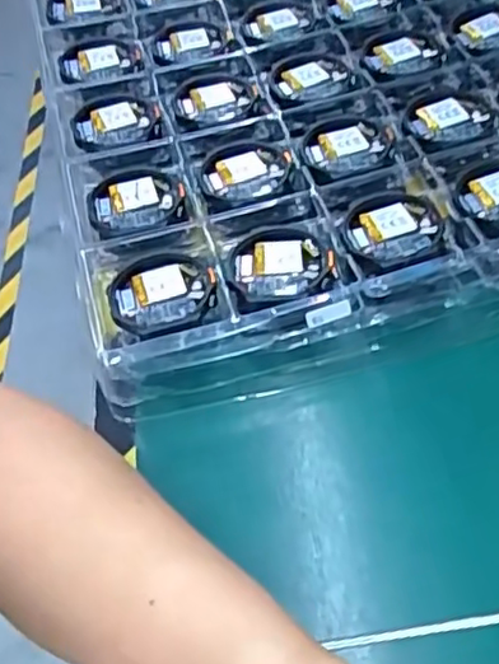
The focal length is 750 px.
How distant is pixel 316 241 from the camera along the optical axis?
1.173 ft

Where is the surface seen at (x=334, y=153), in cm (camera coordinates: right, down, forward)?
(4.6, -9.5, 40.3)

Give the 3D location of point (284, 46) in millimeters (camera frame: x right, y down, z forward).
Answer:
(23, -178, 475)

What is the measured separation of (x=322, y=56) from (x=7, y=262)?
1.33 meters

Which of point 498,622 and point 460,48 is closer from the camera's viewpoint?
point 498,622

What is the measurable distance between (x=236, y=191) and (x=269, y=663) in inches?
10.05

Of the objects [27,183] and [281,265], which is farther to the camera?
[27,183]

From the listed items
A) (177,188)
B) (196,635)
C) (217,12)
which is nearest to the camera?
(196,635)

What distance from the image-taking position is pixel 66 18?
534 millimetres

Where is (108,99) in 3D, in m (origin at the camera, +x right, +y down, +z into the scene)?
(-0.083, -0.138, 0.460)

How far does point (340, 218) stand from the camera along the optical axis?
375mm

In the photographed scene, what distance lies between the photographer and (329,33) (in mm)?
470

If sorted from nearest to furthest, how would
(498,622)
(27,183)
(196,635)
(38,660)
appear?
(196,635) < (498,622) < (38,660) < (27,183)

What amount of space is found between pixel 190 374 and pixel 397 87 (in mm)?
220

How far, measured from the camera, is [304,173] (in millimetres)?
388

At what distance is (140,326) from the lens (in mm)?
337

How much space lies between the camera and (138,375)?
1.059 ft

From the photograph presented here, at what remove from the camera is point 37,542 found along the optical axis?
9.76 inches

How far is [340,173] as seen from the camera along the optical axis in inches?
15.36

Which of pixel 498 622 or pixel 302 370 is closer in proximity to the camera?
pixel 498 622

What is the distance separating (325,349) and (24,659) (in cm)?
91.6

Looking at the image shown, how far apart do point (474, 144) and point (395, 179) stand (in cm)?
4.7

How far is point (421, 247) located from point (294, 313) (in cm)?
7.4
